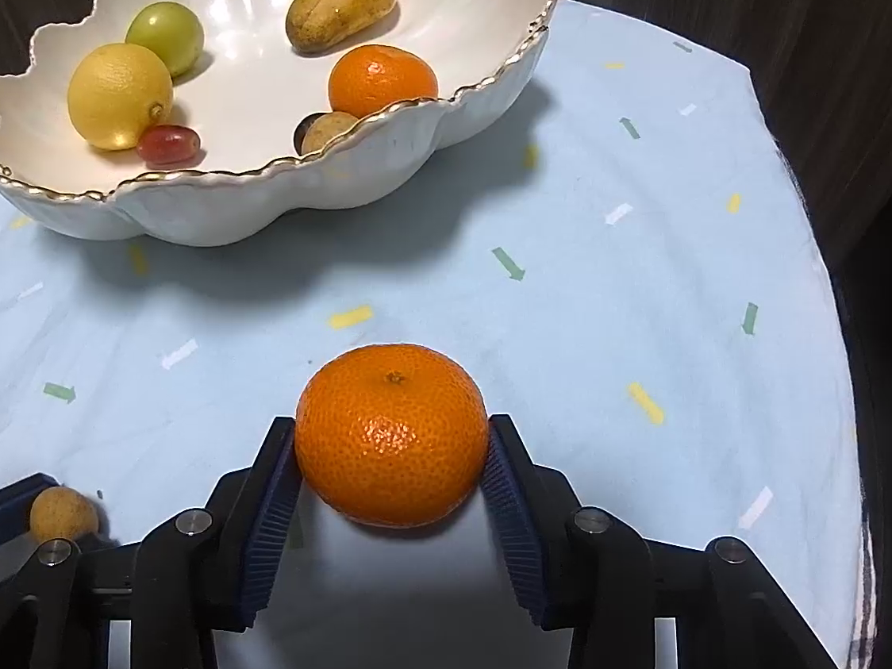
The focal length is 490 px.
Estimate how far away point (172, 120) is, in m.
0.23
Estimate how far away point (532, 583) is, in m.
0.07
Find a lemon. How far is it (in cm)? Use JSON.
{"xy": [119, 94], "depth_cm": 18.3}
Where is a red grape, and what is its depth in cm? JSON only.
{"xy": [169, 144], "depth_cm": 19.4}
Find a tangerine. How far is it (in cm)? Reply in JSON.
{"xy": [392, 436], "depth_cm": 9.9}
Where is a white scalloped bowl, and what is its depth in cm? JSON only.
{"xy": [265, 206], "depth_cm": 13.5}
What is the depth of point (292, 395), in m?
0.15
